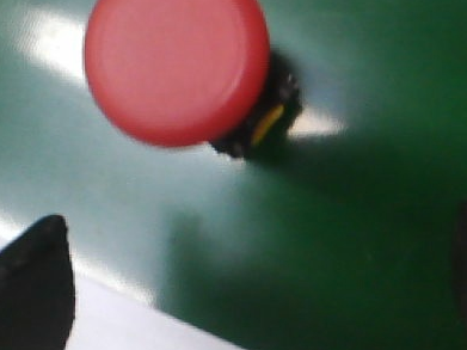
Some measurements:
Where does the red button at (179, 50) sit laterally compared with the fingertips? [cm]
left by 1.8
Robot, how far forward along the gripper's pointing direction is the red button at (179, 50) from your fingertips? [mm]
15
